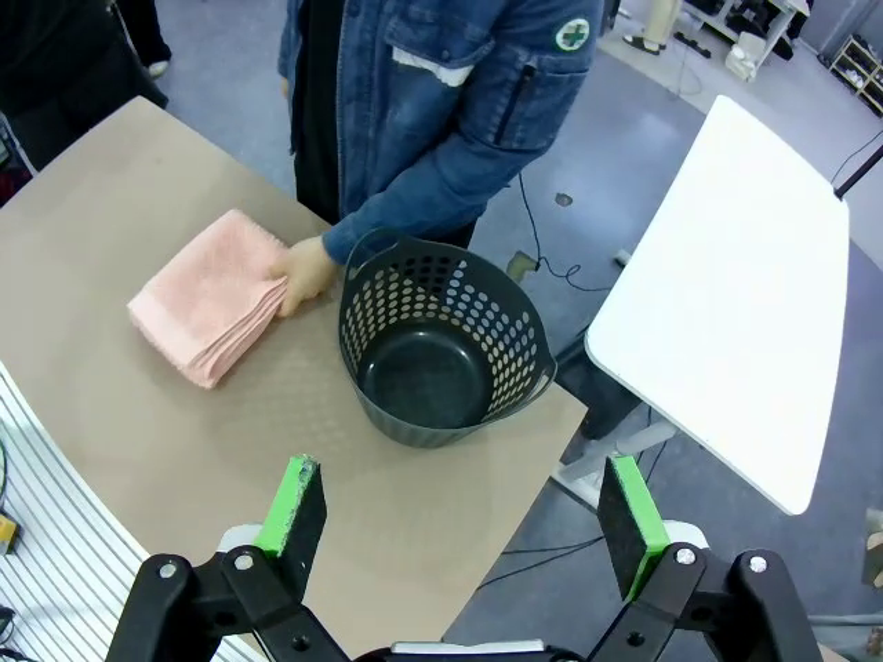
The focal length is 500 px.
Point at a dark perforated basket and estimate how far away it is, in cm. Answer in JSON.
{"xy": [446, 352], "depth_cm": 78.4}
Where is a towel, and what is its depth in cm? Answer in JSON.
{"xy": [210, 304], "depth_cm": 68.4}
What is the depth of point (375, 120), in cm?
60.7
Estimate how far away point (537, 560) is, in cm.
156.3
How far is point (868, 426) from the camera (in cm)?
197.1
